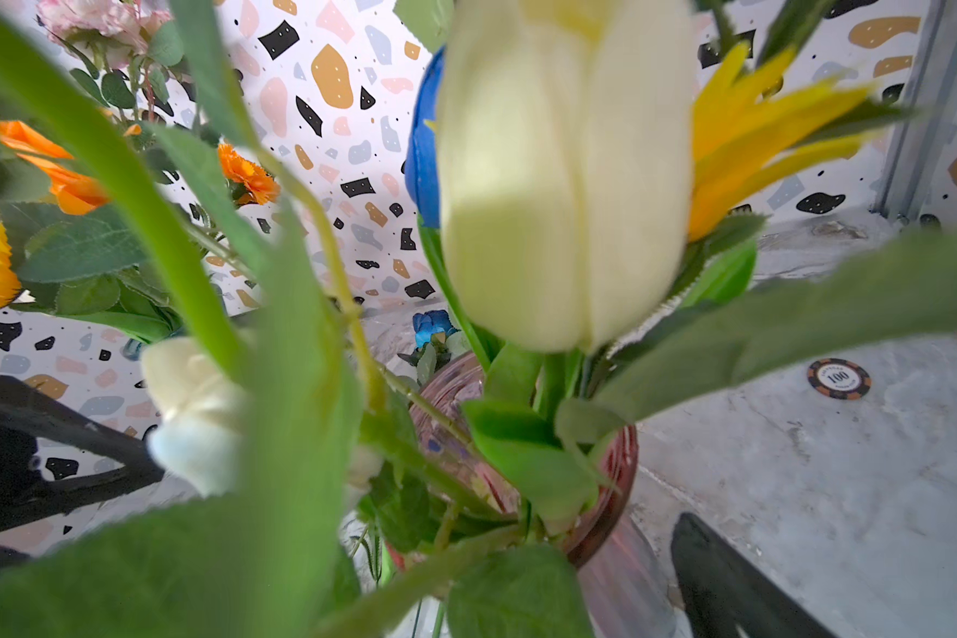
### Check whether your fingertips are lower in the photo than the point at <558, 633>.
nope

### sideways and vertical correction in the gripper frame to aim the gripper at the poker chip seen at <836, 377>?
11.4 inches to the right; 3.5 inches down

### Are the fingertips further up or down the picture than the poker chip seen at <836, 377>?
down

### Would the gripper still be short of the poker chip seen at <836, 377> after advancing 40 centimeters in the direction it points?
nope

